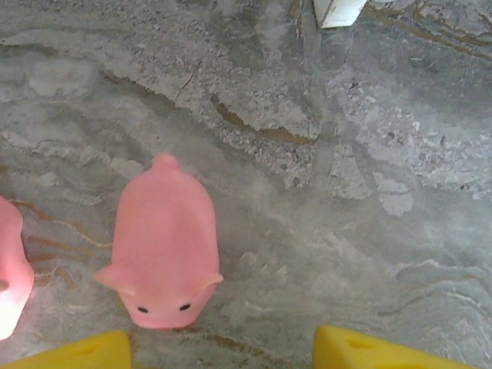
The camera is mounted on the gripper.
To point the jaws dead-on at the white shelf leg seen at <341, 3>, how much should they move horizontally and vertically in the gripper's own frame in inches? right: 1.6; up: 3.3
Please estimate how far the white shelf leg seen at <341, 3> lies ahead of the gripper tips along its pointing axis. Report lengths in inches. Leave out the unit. 2.6
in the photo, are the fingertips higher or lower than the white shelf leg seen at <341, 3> lower
